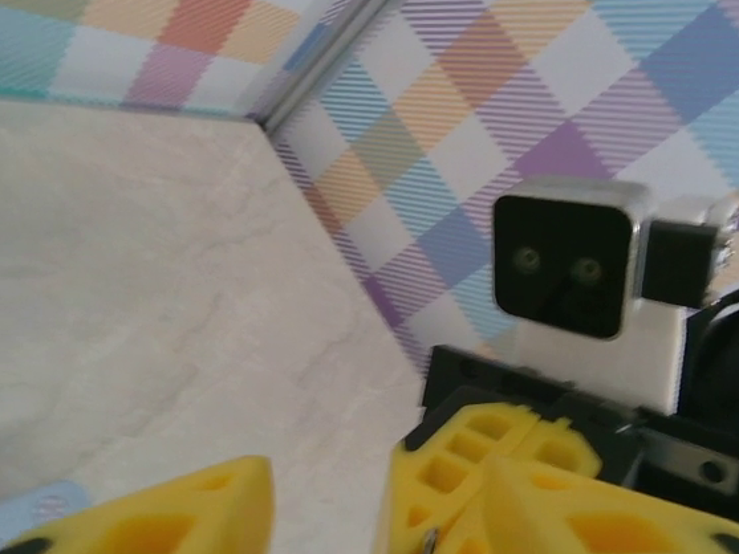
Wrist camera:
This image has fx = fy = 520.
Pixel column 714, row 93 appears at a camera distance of 22.1 inches.
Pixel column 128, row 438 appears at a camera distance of 15.6 inches.
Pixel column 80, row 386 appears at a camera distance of 15.5 inches.
